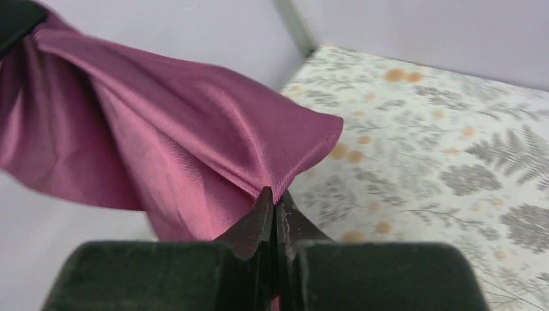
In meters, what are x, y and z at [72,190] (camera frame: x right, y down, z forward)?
(-0.167, 0.026, 0.226)

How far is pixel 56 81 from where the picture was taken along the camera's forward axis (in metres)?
0.224

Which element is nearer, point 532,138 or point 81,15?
point 532,138

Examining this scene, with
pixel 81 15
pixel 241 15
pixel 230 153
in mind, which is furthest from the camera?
pixel 241 15

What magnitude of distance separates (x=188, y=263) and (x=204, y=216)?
158 mm

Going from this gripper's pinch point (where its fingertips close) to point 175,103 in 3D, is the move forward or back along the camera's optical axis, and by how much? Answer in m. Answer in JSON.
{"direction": "forward", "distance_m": 0.040}

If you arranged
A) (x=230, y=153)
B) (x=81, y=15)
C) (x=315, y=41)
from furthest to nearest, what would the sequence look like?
(x=315, y=41) → (x=81, y=15) → (x=230, y=153)

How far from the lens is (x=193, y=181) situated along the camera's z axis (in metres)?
0.183

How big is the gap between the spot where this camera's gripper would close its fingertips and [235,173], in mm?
31

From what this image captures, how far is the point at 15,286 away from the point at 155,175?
630 mm

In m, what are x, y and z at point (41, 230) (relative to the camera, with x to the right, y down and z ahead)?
(-0.470, 0.143, 0.553)

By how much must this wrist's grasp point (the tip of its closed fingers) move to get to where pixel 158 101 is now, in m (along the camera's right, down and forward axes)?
(-0.079, -0.057, 0.038)

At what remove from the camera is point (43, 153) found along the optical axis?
22.9 centimetres

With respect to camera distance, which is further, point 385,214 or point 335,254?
point 385,214

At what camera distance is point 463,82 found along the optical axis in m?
0.494

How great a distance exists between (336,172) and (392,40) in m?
0.290

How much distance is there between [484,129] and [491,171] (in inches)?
2.92

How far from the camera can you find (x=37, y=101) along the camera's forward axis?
8.87 inches

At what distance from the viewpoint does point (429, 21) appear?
46.2 cm

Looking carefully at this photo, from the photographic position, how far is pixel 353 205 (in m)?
0.476

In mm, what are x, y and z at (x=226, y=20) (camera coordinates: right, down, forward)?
(-110, -303, 610)

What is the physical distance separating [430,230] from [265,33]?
1.832 feet

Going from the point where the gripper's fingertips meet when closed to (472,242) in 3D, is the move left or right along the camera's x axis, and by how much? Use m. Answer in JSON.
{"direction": "right", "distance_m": 0.263}

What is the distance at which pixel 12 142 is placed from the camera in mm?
228

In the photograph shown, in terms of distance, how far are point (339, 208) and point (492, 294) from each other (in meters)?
0.228

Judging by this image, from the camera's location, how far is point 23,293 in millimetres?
584

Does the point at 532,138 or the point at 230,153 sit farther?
the point at 532,138
